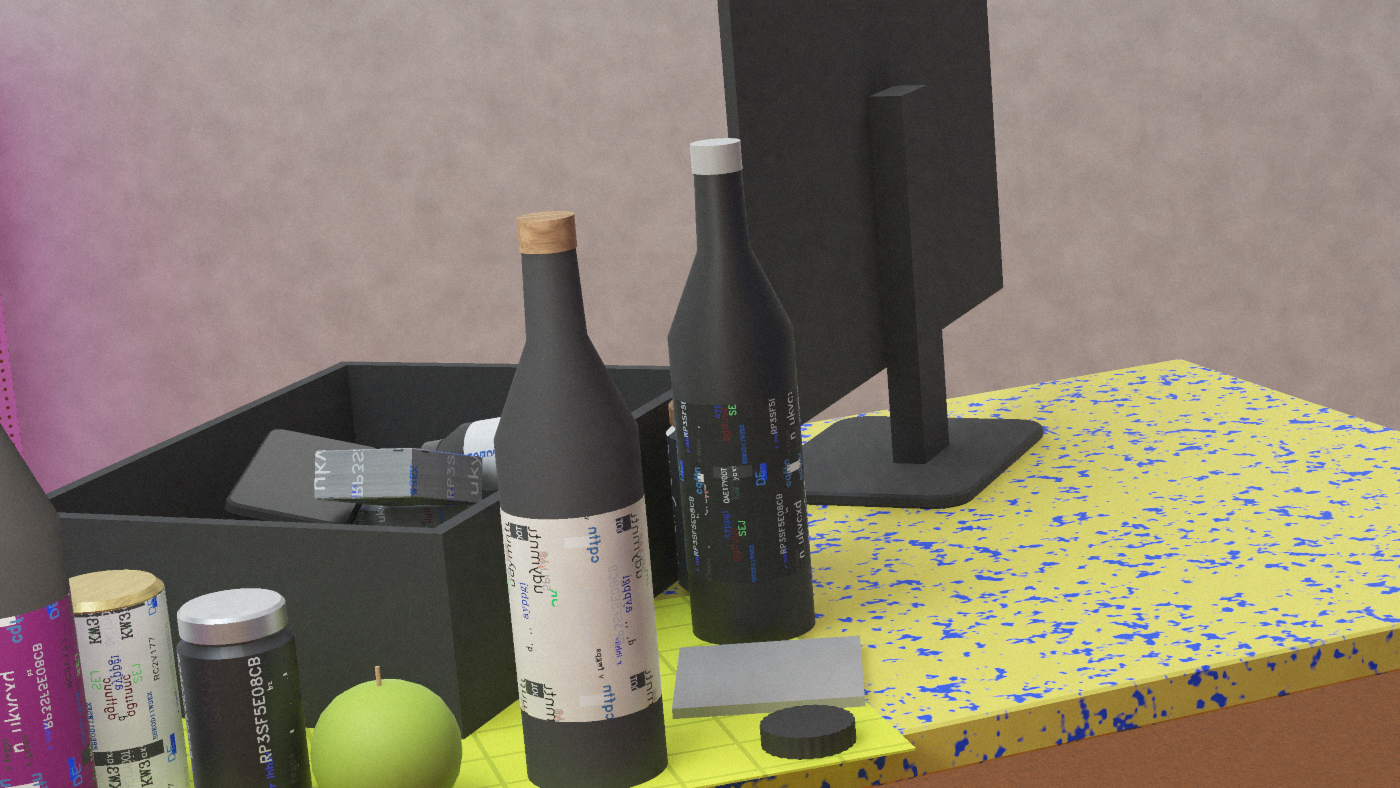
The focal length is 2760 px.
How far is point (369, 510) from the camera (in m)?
1.757
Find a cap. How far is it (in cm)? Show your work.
Pixel: (808, 732)
Edges: (760, 732), (855, 732)
Span in the image = 855 - 760 = 95 px
Physical span ≈ 5.1 cm
Depth = focal length * physical span / span in the image = 2760 * 5.1 / 95 = 148.2 cm
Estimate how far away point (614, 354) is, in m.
4.802
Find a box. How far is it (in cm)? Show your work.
Pixel: (398, 477)
Edges: (315, 477), (481, 477)
Span in the image = 481 - 315 = 166 px
Physical span ≈ 10.4 cm
Depth = focal length * physical span / span in the image = 2760 * 10.4 / 166 = 172.9 cm
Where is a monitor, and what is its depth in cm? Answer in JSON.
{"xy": [874, 226], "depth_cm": 198.1}
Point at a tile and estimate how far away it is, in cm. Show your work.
Pixel: (768, 677)
Edges: (675, 683), (862, 670)
Span in the image = sqrt((862 - 675)^2 + (683 - 670)^2) = 187 px
Physical span ≈ 10.8 cm
Depth = focal length * physical span / span in the image = 2760 * 10.8 / 187 = 159.4 cm
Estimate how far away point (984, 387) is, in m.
4.742
